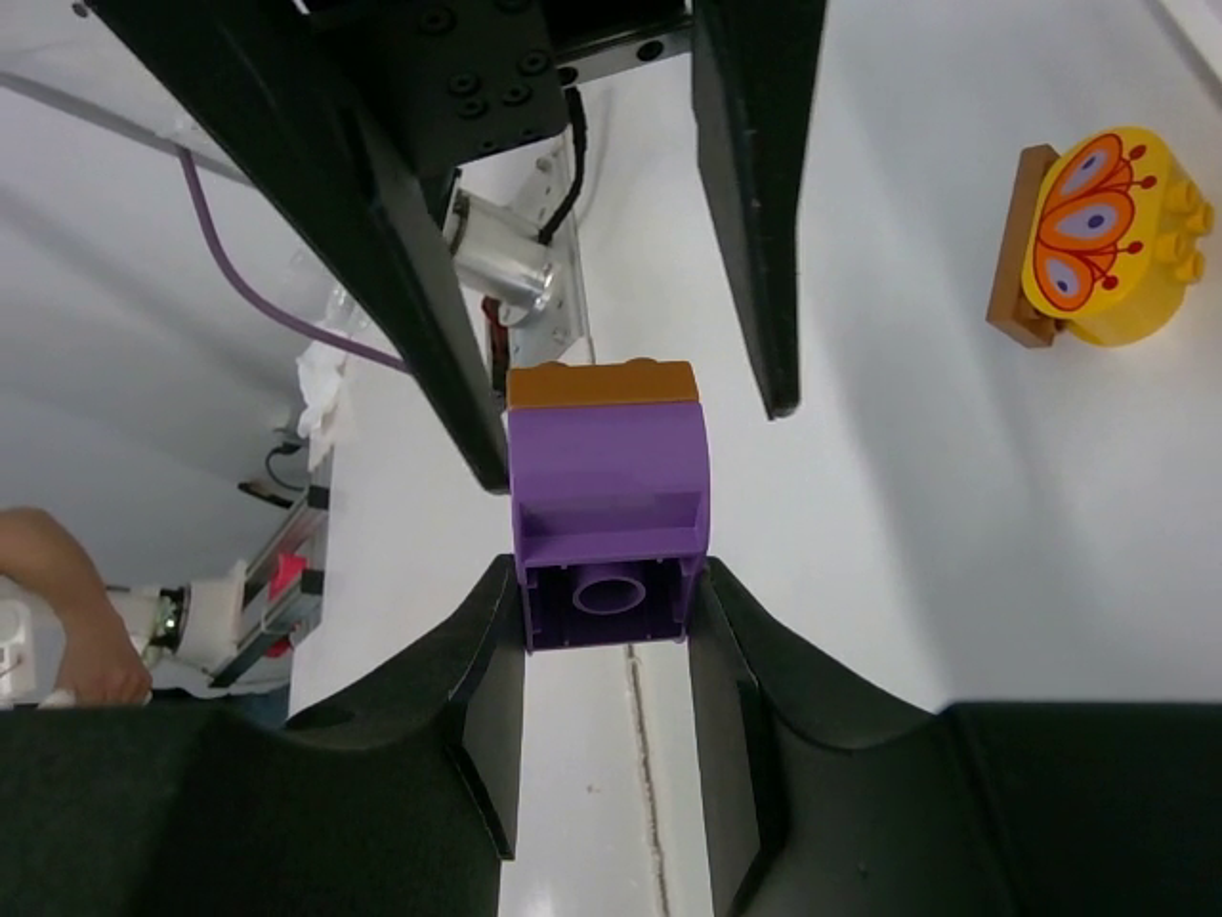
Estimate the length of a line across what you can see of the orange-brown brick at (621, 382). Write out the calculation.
Actual size: about 3.1 cm
Edges: (508, 388), (694, 379)
Apparent size = sqrt((694 - 508)^2 + (388 - 379)^2) = 186 px
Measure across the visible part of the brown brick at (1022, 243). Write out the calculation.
Actual size: about 6.7 cm
Edges: (1021, 342), (1023, 149)
Apparent size = sqrt((1023 - 1021)^2 + (342 - 149)^2) = 193 px
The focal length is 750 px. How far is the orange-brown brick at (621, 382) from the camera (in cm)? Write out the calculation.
Distance from the camera = focal length * actual size / apparent size = 750 * 3.1 / 186 = 12.5 cm
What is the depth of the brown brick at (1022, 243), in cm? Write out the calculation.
Distance from the camera = focal length * actual size / apparent size = 750 * 6.7 / 193 = 26.0 cm
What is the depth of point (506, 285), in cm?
56.0
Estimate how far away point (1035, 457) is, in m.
0.27
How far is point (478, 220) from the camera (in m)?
0.54
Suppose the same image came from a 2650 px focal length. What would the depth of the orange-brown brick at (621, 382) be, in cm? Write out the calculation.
Distance from the camera = focal length * actual size / apparent size = 2650 * 3.1 / 186 = 44.2 cm
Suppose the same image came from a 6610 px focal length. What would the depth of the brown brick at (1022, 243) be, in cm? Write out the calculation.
Distance from the camera = focal length * actual size / apparent size = 6610 * 6.7 / 193 = 229.5 cm
